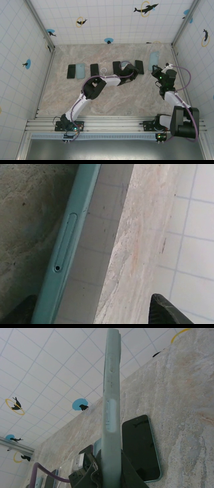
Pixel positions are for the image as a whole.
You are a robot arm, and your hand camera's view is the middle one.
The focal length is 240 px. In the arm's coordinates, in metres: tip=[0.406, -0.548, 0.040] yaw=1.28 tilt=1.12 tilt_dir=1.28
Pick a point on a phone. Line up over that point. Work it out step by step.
Phone: pixel (74, 230)
Where the gripper would land: (40, 288)
Error right in the picture ≈ -0.001 m
Error up in the picture ≈ 0.033 m
Picture right, in the arm's axes = (cos(yaw), sin(yaw)) = (cos(1.28), sin(1.28)) = (0.287, 0.958)
Picture up, in the arm's axes = (-sin(yaw), cos(yaw)) = (-0.958, 0.287)
Move = error right · picture right + error up · picture up = -0.001 · (0.287, 0.958) + 0.033 · (-0.958, 0.287) = (-0.032, 0.009) m
Target = tip + move = (0.406, -0.548) + (-0.032, 0.009) = (0.374, -0.539) m
Distance to move = √((-0.032)² + 0.009²) = 0.033 m
Lined up before the move (within 0.02 m)? 0.033 ≥ 0.02, so no
